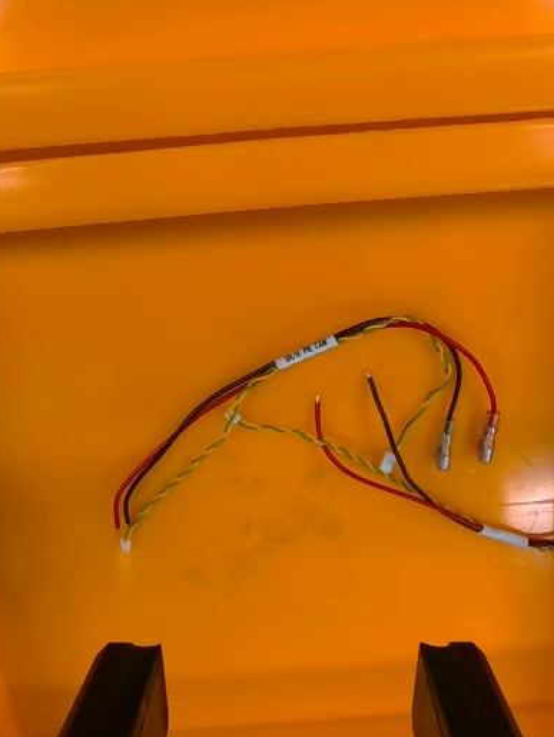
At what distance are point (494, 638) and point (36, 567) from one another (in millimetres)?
221

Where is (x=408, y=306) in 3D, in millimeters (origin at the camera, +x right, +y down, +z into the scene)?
(48, -23, 207)

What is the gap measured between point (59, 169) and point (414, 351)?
13.7 cm

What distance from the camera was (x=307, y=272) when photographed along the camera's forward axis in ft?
0.663

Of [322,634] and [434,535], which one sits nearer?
[434,535]

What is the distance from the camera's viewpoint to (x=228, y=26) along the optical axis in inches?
6.85

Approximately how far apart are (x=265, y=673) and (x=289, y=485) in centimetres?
11.3

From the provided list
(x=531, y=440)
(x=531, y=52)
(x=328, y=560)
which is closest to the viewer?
(x=531, y=52)

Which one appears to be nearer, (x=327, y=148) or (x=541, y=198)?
(x=327, y=148)

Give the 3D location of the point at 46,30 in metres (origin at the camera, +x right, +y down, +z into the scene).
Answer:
(-0.070, -0.102, 0.174)

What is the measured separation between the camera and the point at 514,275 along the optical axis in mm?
204

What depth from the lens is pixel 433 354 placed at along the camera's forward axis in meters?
0.214

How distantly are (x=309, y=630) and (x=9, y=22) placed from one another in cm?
26.6

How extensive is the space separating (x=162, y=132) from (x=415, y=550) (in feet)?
0.660

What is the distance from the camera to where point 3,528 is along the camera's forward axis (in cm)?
24.2

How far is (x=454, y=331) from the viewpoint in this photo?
0.211 meters

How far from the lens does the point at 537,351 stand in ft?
0.704

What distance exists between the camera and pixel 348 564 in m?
0.251

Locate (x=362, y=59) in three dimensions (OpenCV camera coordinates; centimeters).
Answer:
(1.9, -6.7, 12.3)

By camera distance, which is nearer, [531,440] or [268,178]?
[268,178]

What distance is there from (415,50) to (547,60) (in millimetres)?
29

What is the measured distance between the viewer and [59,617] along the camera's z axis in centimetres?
26.2

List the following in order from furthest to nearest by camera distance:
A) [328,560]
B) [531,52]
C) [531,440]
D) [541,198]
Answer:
[328,560] > [531,440] > [541,198] > [531,52]
